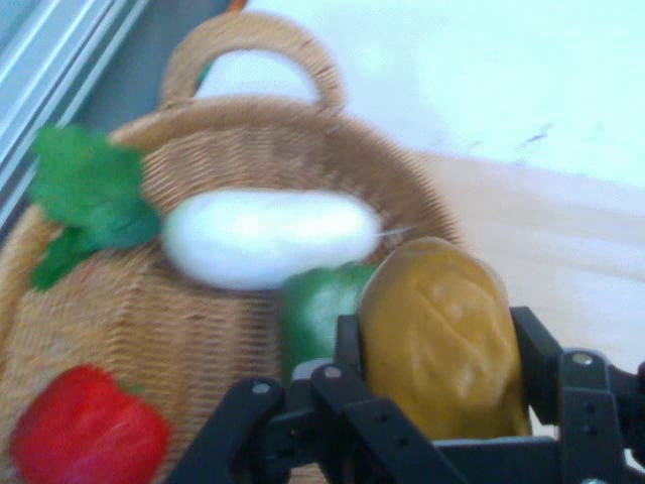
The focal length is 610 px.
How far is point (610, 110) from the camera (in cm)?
45.5
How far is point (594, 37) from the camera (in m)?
0.481
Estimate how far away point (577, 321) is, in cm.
39.8
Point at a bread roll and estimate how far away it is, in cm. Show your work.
Pixel: (438, 334)
Edge pixels: (364, 353), (514, 330)
Apparent span = √((514 − 364)² + (353 − 330)²) = 152 px
Actual span ≈ 4.0 cm
Distance from the camera = focal length × actual span / apparent span = 610 × 4.0 / 152 = 16.1 cm
